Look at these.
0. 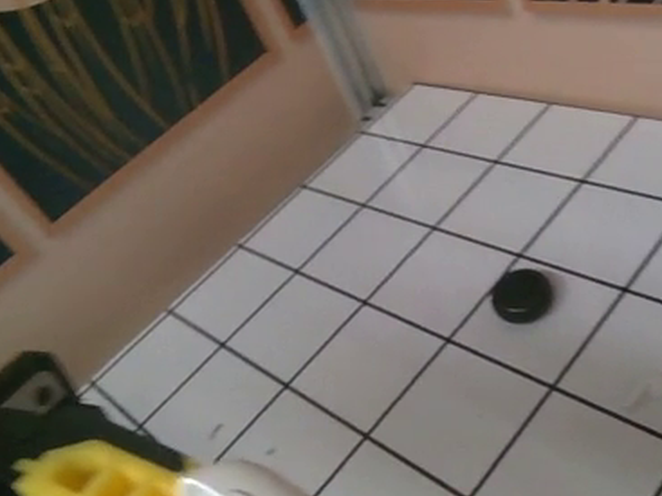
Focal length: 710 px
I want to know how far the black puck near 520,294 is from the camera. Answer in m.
0.538 meters
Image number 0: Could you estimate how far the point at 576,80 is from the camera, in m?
0.691 meters
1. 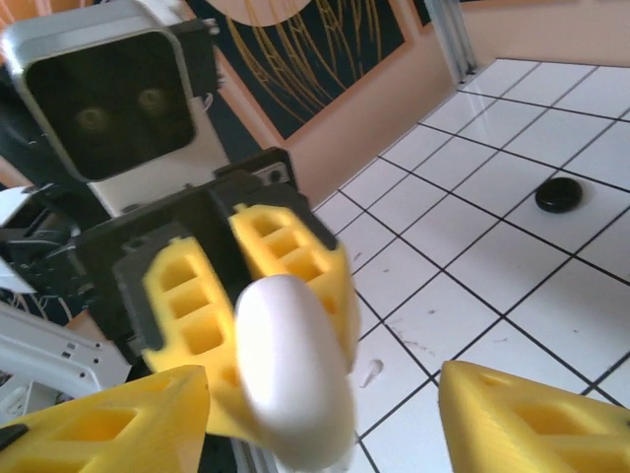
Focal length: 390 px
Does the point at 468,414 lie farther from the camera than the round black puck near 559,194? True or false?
False
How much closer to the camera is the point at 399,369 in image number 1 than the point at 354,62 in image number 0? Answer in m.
0.474 meters
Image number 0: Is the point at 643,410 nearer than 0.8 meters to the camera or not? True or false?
True
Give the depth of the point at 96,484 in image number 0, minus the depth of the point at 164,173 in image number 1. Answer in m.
0.023 meters
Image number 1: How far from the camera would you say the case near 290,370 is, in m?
0.083 meters
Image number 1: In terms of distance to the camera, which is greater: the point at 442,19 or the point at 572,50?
The point at 442,19
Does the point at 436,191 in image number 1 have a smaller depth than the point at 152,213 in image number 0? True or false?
True
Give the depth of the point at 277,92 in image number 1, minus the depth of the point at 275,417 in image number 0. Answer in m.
0.125 meters
